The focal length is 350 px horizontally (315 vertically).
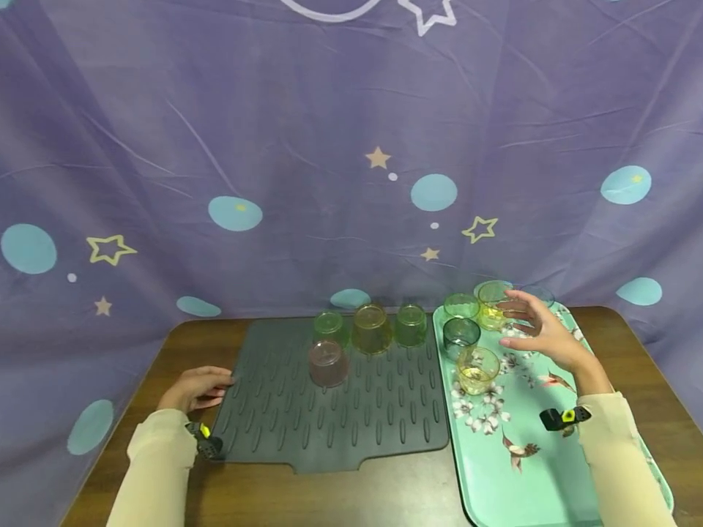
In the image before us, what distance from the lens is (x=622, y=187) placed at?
510 mm

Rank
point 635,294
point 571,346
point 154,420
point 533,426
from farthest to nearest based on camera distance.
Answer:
1. point 635,294
2. point 533,426
3. point 154,420
4. point 571,346

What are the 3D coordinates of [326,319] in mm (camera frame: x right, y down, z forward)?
(-45, 120, 688)

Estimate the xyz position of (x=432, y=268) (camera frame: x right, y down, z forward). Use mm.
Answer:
(156, 10, 658)

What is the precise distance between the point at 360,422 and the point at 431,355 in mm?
192

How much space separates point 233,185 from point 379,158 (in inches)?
8.16

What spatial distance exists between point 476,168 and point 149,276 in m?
0.61

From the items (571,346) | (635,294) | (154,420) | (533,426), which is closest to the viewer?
(571,346)

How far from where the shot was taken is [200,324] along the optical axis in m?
0.86

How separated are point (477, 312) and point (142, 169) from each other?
61.6 cm

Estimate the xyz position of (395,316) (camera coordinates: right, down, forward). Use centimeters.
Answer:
(9.0, 12.1, 70.4)

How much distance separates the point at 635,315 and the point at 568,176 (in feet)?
1.39

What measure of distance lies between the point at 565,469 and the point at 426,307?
40.0cm

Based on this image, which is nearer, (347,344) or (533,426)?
(533,426)

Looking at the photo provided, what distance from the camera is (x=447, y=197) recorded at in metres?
0.53

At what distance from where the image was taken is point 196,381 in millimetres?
620

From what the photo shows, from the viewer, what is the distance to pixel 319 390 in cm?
66.0

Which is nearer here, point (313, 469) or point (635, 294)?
point (313, 469)

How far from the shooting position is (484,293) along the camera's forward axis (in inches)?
29.14

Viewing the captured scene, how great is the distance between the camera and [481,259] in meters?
0.64

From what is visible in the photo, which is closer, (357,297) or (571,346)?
(571,346)

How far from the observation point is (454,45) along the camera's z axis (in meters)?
0.39

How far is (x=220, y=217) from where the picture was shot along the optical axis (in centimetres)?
55.5
